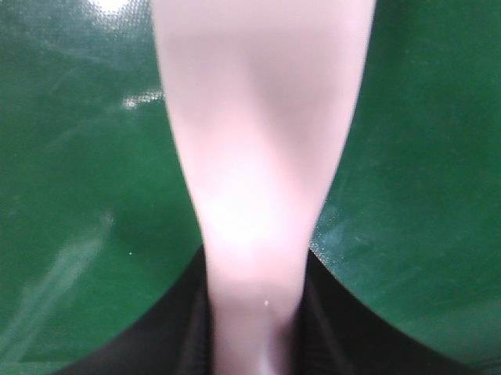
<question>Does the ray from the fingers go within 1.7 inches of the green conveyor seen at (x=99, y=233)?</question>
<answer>No.</answer>
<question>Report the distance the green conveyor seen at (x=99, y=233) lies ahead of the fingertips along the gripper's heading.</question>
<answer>1.5 inches.</answer>
